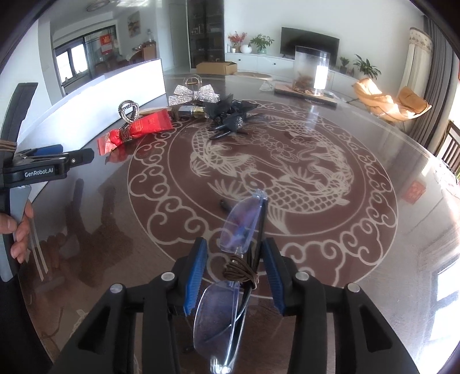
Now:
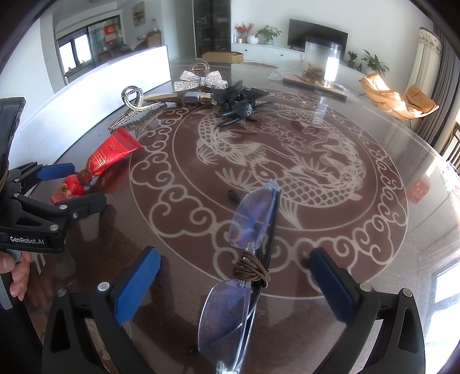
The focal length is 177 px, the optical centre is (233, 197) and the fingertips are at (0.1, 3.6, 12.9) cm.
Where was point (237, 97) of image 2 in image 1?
[229, 111]
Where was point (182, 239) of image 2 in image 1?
[178, 246]
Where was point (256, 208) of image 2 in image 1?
[246, 216]
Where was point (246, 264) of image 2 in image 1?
[234, 266]
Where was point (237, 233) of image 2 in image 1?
[228, 239]
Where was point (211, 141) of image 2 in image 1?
[204, 154]
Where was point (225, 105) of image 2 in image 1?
[216, 119]
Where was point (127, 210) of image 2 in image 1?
[127, 220]
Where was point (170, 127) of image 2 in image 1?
[165, 140]
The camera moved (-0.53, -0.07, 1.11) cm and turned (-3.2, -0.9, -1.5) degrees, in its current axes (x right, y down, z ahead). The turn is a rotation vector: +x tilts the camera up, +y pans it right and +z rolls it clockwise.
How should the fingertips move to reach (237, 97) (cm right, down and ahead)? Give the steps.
Match in image 1: (229, 111)
Lens distortion: too large to triangulate
Estimated depth ≈ 21.0 cm
Right of the camera ≈ 0.6 cm
Down from the camera ≈ -13.3 cm
Offset = (right, down, depth) − fingertips = (0.6, -13.3, 21.0) − (0.1, 3.6, 12.9) = (0.5, -16.9, 8.1) cm
Between the fingers? no
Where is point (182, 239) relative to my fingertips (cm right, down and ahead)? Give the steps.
Match in image 1: (178, 246)
Lens distortion: small
Without the rotation = (178, 246) rotated by (3.2, 0.9, 1.5) degrees = (181, 234)
Shift in y = 234 − 239 = -5 px, too small to triangulate
Estimated depth ≈ 12.5 cm
Right of the camera ≈ -3.7 cm
Down from the camera ≈ 3.1 cm
Offset = (right, down, depth) − fingertips = (-3.7, 3.1, 12.5) − (0.1, 3.6, 12.9) = (-3.8, -0.5, -0.4) cm
Between the fingers? maybe
